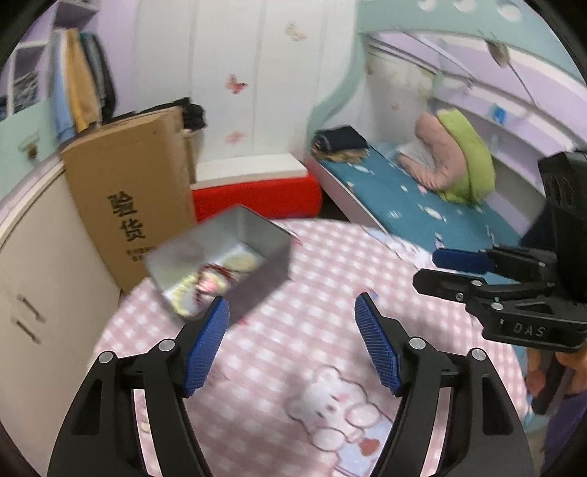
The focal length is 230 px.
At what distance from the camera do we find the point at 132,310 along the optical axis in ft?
0.740

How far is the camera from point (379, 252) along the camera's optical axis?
1.101 feet

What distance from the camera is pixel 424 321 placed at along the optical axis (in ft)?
0.800

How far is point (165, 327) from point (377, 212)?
3.097 ft

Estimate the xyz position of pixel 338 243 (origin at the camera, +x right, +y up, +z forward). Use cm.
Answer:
(7.4, 0.2, 34.4)

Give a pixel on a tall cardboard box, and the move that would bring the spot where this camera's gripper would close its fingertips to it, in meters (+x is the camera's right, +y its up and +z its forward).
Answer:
(128, 191), offset (-0.565, 0.222, 0.505)

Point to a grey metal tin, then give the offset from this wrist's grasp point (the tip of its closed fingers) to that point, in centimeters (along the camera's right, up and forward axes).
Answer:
(235, 257), offset (-7.3, 1.8, 17.1)

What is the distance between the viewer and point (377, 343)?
83 mm

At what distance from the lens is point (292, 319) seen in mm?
245

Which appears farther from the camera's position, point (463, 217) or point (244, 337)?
point (463, 217)

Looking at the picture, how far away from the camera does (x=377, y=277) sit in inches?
11.68

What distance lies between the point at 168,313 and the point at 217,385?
105 mm

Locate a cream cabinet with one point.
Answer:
(44, 294)

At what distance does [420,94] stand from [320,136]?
113.1 centimetres

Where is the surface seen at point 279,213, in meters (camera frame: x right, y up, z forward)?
(-0.064, 0.191, 1.382)

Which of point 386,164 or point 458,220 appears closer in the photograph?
point 458,220

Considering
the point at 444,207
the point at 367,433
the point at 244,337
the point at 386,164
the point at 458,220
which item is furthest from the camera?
the point at 386,164

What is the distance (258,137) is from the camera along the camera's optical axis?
54.00 inches

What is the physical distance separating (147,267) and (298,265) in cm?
19.0

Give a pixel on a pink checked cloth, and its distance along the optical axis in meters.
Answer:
(330, 279), 0.291 meters

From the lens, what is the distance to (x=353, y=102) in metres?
1.367
